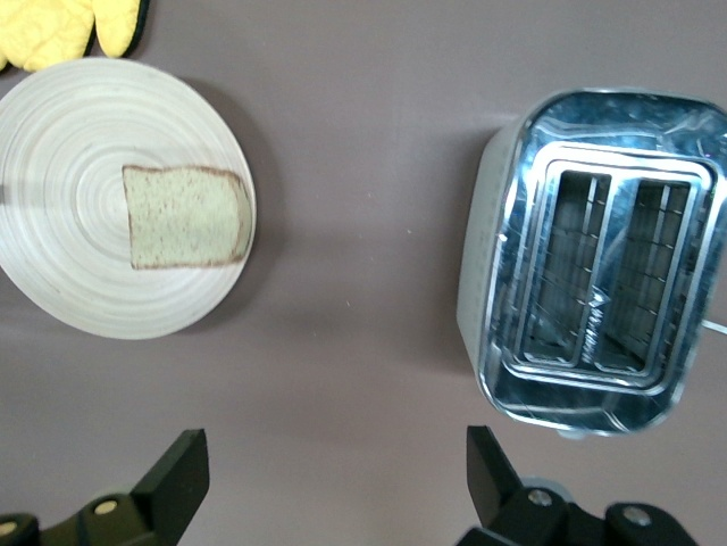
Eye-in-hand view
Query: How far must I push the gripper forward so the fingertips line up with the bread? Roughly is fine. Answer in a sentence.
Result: It's 33 cm.
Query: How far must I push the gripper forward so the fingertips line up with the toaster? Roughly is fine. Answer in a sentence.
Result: It's 16 cm.
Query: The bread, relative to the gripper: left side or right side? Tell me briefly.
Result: Looks like left.
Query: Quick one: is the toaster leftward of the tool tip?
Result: Nope.
